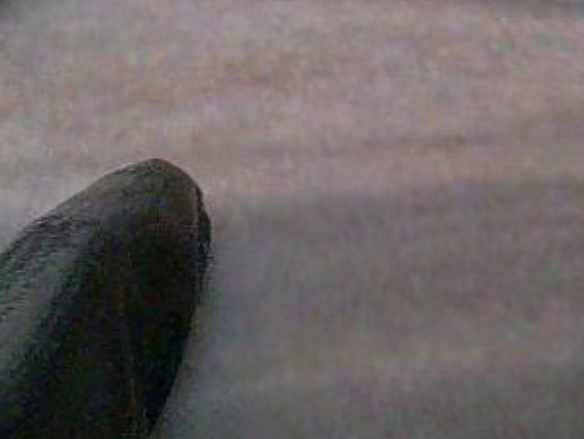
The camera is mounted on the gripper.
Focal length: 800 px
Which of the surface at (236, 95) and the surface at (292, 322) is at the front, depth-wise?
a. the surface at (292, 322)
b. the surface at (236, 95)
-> a. the surface at (292, 322)
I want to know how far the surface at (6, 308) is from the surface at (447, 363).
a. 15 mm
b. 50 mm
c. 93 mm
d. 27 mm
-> b. 50 mm
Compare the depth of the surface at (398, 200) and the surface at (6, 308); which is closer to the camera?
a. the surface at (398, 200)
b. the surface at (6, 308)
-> b. the surface at (6, 308)
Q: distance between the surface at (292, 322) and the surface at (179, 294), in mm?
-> 14 mm
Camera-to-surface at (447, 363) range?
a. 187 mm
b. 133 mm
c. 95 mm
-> c. 95 mm
